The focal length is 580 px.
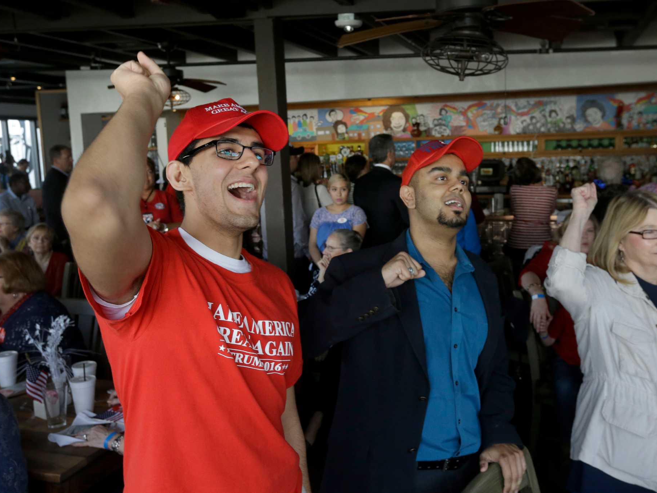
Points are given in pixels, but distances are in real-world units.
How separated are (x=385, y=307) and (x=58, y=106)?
10.3m

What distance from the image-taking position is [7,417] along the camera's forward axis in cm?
207

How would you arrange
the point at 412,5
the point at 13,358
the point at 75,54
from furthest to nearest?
the point at 75,54 → the point at 412,5 → the point at 13,358

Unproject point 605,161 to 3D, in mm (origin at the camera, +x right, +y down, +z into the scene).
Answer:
(2630, -811, 5517)

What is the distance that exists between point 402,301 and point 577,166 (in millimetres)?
7597

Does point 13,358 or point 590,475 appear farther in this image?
point 13,358

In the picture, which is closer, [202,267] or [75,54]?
[202,267]

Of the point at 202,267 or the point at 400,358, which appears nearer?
the point at 202,267

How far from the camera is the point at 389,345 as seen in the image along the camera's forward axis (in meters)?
1.85

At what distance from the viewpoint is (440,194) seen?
1966mm

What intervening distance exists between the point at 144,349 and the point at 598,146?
8.64 m

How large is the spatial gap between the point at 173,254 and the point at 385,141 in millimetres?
3711

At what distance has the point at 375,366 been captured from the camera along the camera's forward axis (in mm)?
1862

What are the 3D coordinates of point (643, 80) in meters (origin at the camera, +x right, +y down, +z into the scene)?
(4.16, -2.19, 7.65)

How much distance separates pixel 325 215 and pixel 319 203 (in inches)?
38.1

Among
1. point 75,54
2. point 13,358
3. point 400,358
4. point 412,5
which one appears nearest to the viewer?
point 400,358

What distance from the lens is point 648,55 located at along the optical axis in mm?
7611

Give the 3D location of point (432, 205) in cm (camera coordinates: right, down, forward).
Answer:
(35, -14, 196)

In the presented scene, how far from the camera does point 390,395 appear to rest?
5.98 ft

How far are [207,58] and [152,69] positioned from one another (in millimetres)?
8241

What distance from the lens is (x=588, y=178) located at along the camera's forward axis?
8.52m

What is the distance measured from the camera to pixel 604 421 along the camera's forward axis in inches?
87.8

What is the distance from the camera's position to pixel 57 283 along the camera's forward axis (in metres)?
4.82
